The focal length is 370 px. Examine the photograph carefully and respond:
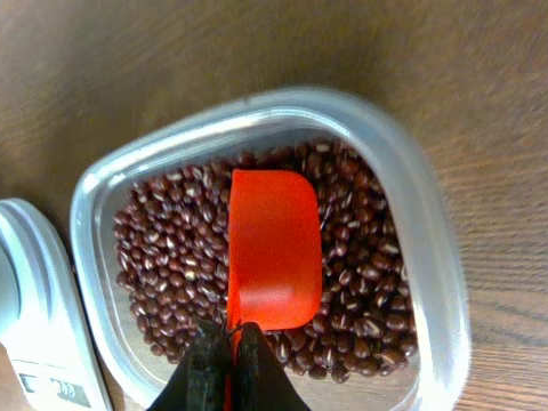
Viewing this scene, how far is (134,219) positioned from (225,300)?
0.194ft

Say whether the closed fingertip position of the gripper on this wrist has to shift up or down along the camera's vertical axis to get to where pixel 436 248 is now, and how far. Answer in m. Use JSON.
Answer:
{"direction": "up", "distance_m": 0.024}

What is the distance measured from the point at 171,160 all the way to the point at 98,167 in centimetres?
3.7

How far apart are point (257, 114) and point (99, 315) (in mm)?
131

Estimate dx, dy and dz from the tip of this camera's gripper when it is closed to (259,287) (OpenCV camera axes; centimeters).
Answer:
(0.5, -0.9, 2.4)

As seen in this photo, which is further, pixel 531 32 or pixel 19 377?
pixel 19 377

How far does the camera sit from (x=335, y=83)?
17.3 centimetres

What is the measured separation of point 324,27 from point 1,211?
0.998 ft

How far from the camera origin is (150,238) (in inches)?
6.76

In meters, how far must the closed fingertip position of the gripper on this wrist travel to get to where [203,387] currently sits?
0.034

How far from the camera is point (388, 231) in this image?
0.412 ft

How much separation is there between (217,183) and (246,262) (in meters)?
0.048

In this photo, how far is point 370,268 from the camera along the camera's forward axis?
0.429 ft

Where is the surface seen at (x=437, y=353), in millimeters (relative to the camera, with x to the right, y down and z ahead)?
(41, 37, 97)

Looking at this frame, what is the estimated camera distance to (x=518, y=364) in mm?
155

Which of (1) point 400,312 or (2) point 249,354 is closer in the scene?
(2) point 249,354

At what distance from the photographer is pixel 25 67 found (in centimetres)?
31.1

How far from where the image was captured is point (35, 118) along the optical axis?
0.315m

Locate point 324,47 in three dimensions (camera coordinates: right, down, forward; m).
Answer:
(0.023, -0.073, 0.173)

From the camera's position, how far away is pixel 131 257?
0.178 meters

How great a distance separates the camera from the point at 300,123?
10.9 cm

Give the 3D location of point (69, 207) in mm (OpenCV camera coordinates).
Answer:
(-179, 1, 306)

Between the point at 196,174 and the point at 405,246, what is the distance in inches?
3.64

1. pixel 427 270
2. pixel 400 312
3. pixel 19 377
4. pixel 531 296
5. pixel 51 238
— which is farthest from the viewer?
pixel 19 377

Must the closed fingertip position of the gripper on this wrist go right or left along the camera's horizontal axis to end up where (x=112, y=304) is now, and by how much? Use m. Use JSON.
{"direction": "left", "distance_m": 0.071}

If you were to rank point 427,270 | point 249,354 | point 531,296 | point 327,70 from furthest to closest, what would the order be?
1. point 327,70
2. point 531,296
3. point 427,270
4. point 249,354

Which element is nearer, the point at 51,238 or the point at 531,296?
the point at 531,296
